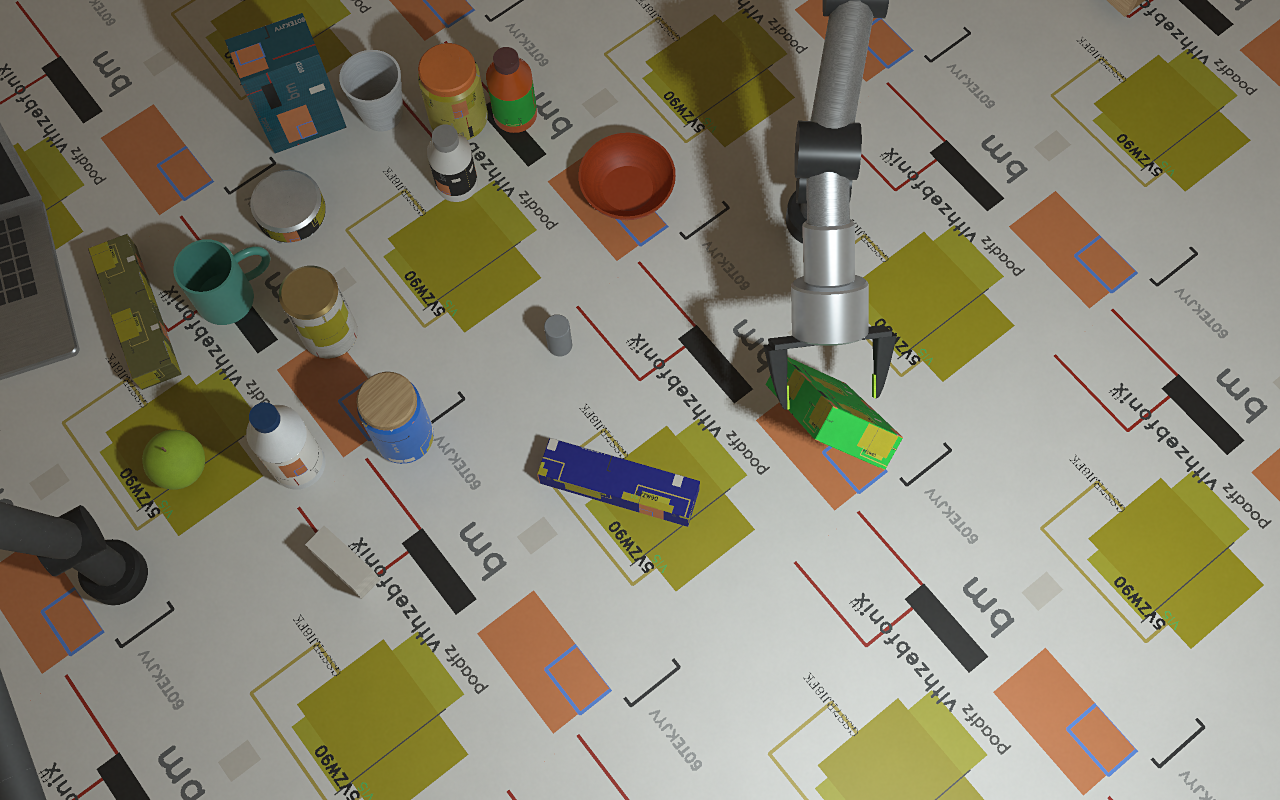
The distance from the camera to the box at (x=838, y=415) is 1.44 m.
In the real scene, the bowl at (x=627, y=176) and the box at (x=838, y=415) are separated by 0.52 m, point to point.
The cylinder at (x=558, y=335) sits 1.69 m from the camera.
